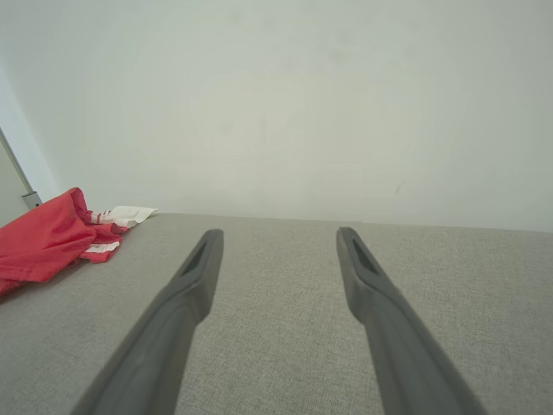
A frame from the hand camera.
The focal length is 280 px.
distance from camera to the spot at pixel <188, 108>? 66.0 centimeters
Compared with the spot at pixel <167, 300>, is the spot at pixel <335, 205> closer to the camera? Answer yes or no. No
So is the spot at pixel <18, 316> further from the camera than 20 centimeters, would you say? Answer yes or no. Yes
